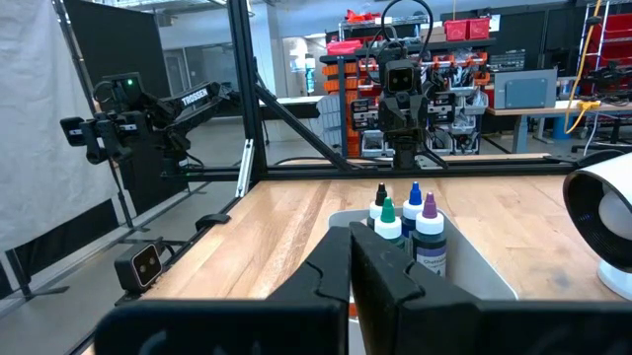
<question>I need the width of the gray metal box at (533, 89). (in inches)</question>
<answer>9 inches.</answer>
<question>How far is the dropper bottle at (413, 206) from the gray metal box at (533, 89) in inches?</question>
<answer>86 inches.</answer>
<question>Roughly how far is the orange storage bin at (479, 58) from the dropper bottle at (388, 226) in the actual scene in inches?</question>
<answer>85 inches.</answer>
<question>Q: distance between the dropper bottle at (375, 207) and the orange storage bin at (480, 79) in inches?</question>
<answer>84 inches.</answer>
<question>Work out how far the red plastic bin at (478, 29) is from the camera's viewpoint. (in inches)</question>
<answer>81 inches.</answer>
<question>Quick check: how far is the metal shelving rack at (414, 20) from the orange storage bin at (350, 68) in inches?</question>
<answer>56 inches.</answer>
